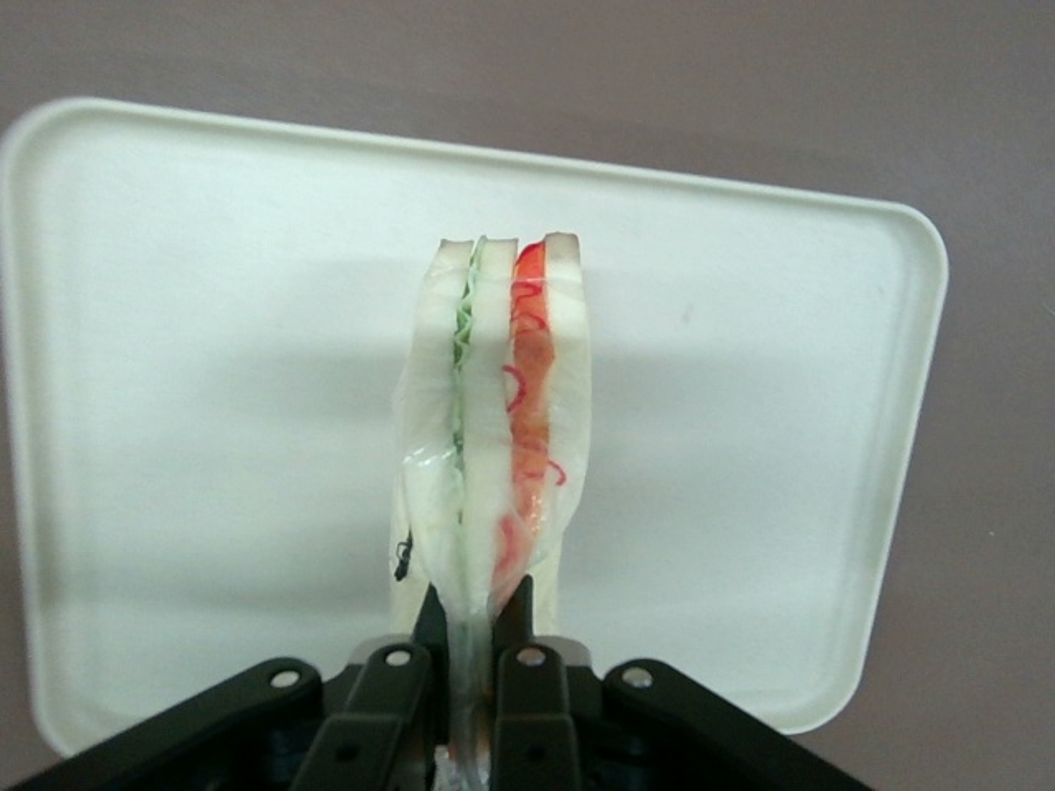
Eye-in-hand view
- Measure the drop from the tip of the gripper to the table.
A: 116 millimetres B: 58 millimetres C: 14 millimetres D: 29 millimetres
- A
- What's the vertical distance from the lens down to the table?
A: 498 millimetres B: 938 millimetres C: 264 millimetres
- C
